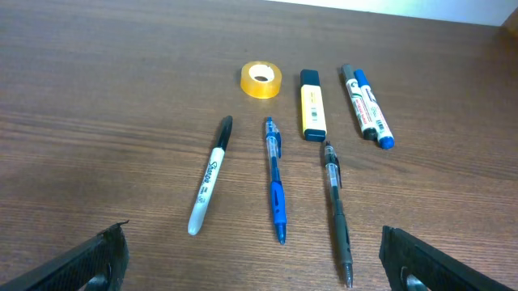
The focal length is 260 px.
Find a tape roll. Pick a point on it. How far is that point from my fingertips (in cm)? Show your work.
Where the fingertips would meet: at (256, 240), depth ≈ 9.5 cm
Tape roll: at (261, 76), depth ≈ 34.6 cm
Forward = object depth - fingertip depth = 34.6 - 9.5 = 25.1 cm
Right of the fingertips ≈ 0.7 cm
Down from the fingertips ≈ -12.5 cm
Straight-line distance = √(forward² + right² + down²) = √(25.1² + 0.7² + (-12.5)²) = 28.0 cm
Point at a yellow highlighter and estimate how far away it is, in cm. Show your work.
Pixel: (313, 118)
Opposite edges: (302, 106), (322, 105)
Span in pixels = √((322 - 302)² + (106 - 105)²) = 20 px
Physical span ≈ 2.4 cm
Depth = focal length × physical span / span in pixels = 260 × 2.4 / 20 = 31.2 cm
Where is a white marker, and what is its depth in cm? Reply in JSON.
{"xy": [218, 152], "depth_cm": 25.9}
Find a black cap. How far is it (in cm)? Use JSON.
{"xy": [225, 129], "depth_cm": 28.2}
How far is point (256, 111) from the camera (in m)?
0.320
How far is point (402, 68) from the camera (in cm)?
42.0
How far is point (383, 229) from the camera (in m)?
0.235
